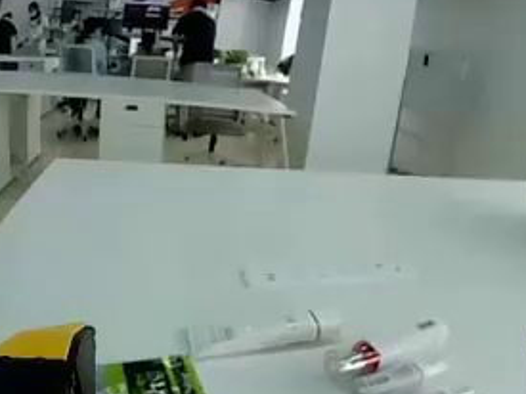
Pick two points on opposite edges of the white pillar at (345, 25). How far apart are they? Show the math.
Physical size ~ 86.5 cm
Edge pixels: (301, 19), (411, 35)
Size in the image = sqrt((411 - 301)**2 + (35 - 19)**2) = 111 px
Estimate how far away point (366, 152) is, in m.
3.12
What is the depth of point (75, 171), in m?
0.90
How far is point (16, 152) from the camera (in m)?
2.56
